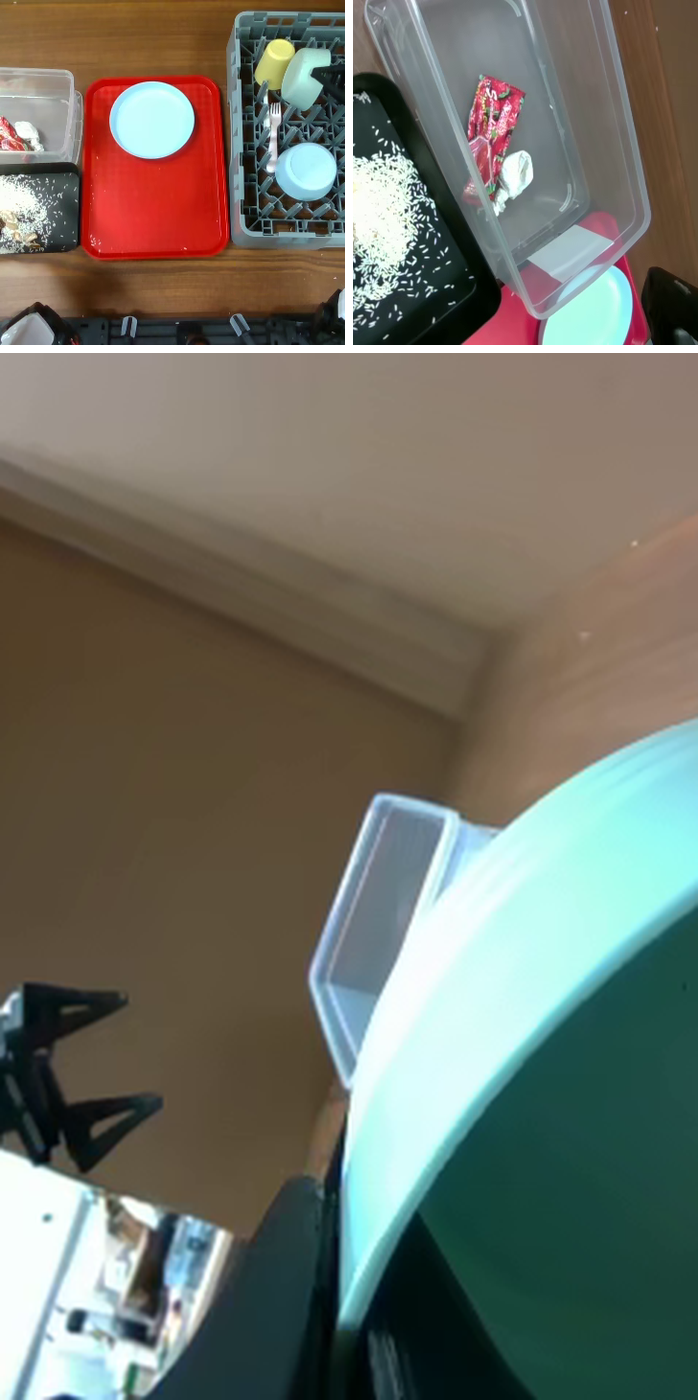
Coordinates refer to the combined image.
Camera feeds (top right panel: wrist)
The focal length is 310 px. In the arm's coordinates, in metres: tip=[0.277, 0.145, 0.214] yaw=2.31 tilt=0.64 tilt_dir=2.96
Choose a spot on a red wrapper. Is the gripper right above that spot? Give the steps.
Red wrapper: at (493, 121)
Going straight down, the gripper lands at: (370, 190)
Error right in the picture ≈ 0.121 m
Error up in the picture ≈ 0.068 m
Picture right, in the arm's axes = (cos(yaw), sin(yaw)) = (cos(2.31), sin(2.31)) = (-0.674, 0.739)
Picture up, in the arm's axes = (-sin(yaw), cos(yaw)) = (-0.739, -0.674)
Move = error right · picture right + error up · picture up = 0.121 · (-0.674, 0.739) + 0.068 · (-0.739, -0.674) = (-0.132, 0.044) m
Target = tip + move = (0.277, 0.145) + (-0.132, 0.044) = (0.145, 0.189) m
Distance to move = √((-0.132)² + 0.044²) = 0.139 m
Lined up (within 0.02 m)? 0.139 ≥ 0.02, so no
